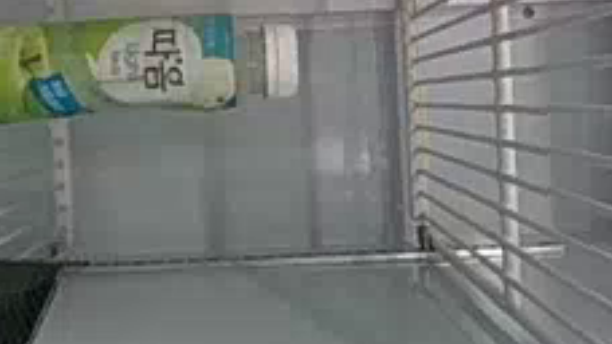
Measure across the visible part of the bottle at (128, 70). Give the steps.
Real size ≈ 4.6 cm
Endpoints: (126, 21), (131, 107)
Size in the image = √((131 - 126)² + (107 - 21)²) = 86 px
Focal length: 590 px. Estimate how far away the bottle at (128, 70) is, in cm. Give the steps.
Distance = focal length · real size / size in the image = 590 · 4.6 / 86 = 31.6 cm
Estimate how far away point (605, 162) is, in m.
0.196
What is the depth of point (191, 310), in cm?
34.7
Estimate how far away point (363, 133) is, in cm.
48.4
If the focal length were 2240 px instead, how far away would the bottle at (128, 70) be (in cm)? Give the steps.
Distance = focal length · real size / size in the image = 2240 · 4.6 / 86 = 119.8 cm
